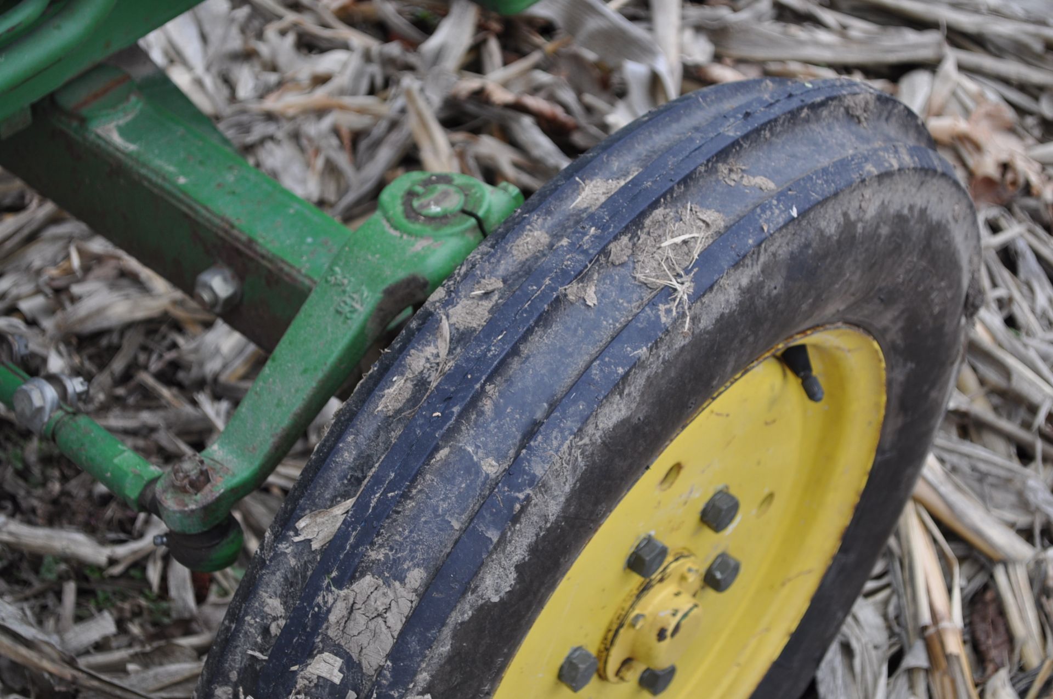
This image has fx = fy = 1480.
Q1. What's the depth to the green painted casting near (x=333, y=337) in inches? A rough figure will do.
A1. about 32 in

Q2. Let me know the depth of the wheel hub near (x=655, y=622). Give it in inches. A rough figure will do.
A2. about 35 in

Q3. Please tell me the depth of point (x=759, y=261) as seen from the camera. Give it in inches. A rough figure will do.
A3. about 30 in

Q4. Compute the depth of point (x=610, y=378) in camera coordinates. Give it in inches. A rough figure will do.
A4. about 28 in

Q5. Please compute the straight-line distance between the wheel hub near (x=655, y=622) and the green painted casting near (x=333, y=337). Give it in inches. A rough figure will do.
A5. about 10 in

Q6. What's the straight distance from point (x=759, y=261) over to point (x=472, y=439) in inches? A rough figure will do.
A6. about 7 in

Q7. What's the distance from my viewpoint to point (x=482, y=553) in inches? A rough figure will do.
A7. about 28 in

